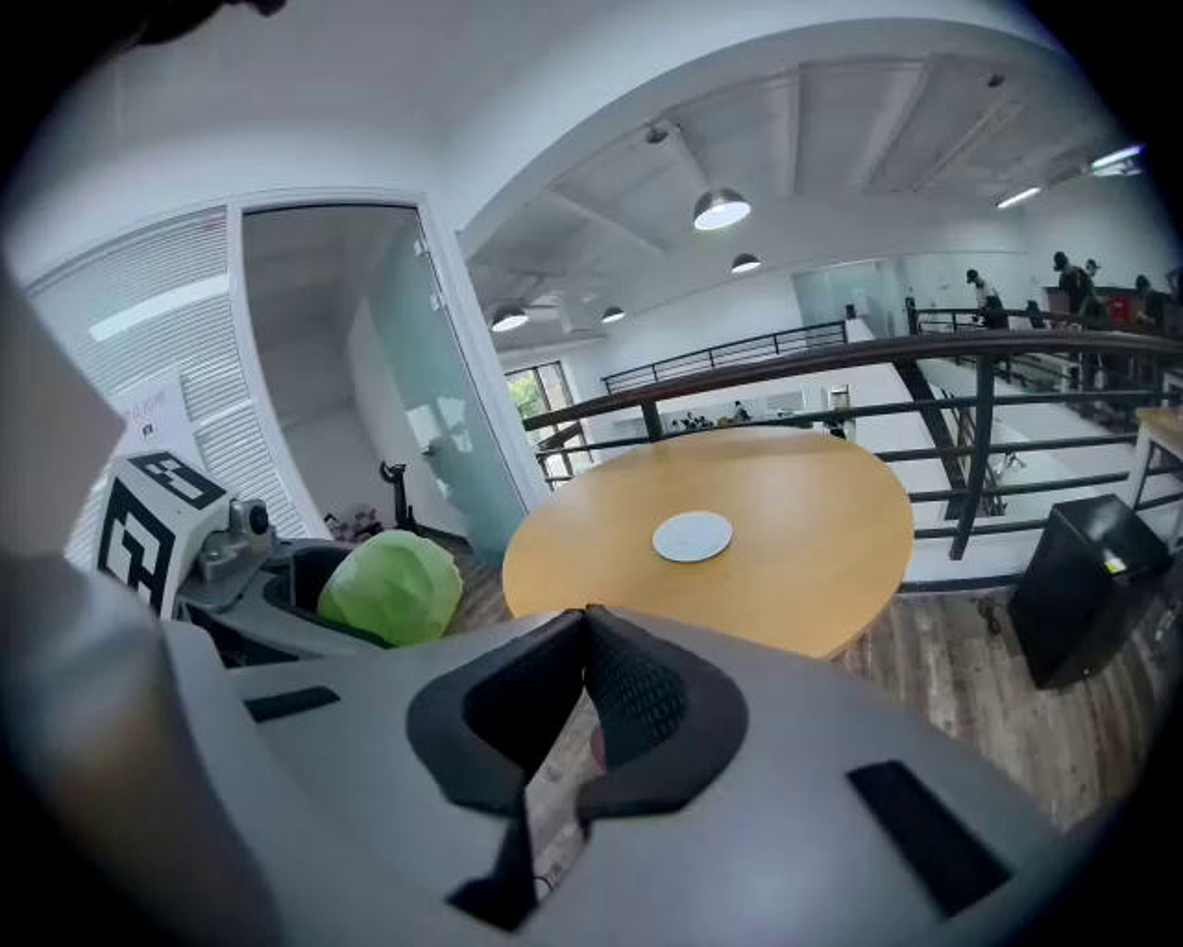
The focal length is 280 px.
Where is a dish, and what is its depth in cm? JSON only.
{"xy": [692, 537], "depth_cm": 51.5}
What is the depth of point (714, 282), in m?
5.05
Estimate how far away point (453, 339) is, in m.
1.27
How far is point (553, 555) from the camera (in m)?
0.63
